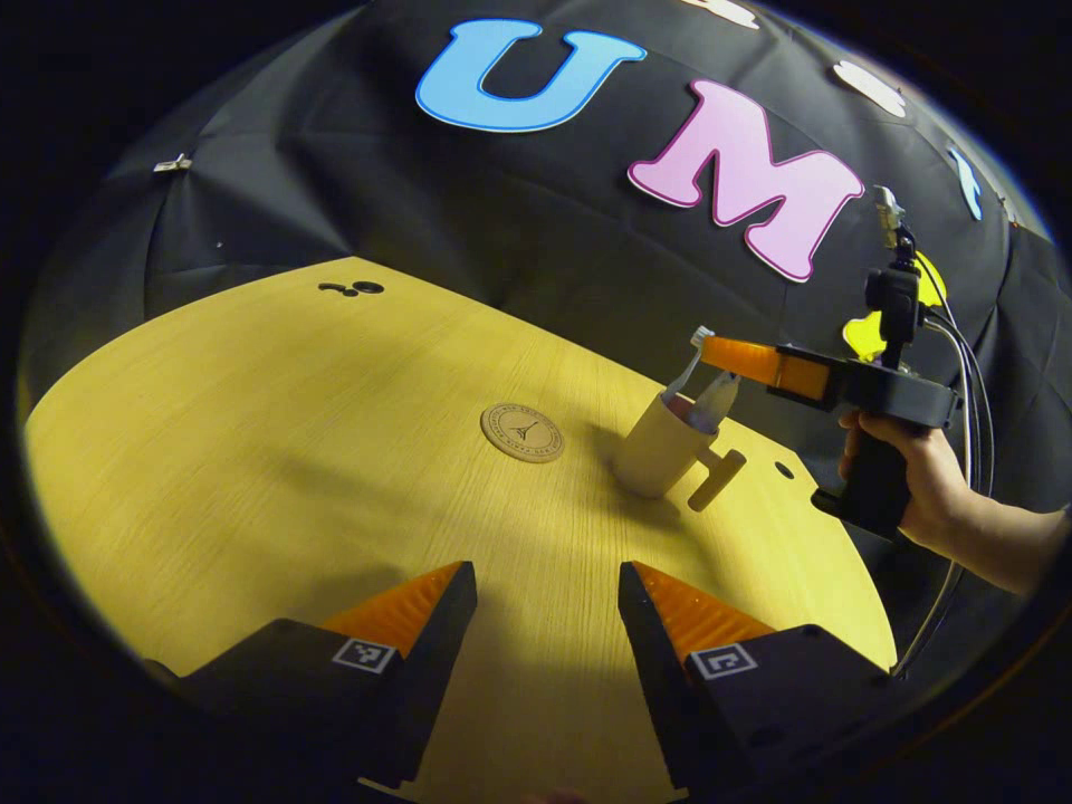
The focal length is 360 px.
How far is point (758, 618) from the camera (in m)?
0.245
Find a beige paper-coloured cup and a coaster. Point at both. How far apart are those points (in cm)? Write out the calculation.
Beige paper-coloured cup: pixel (662, 448), depth ≈ 32.8 cm
Coaster: pixel (524, 433), depth ≈ 35.7 cm
Difference in the image plane ≈ 13.4 cm
Depth difference = 35.7 - 32.8 = 2.9 cm
Total distance = √(difference in the image plane² + depth difference²) = √(13.4² + 2.9²) = 13.7 cm
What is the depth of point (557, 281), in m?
0.575
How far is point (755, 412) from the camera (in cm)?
68.8
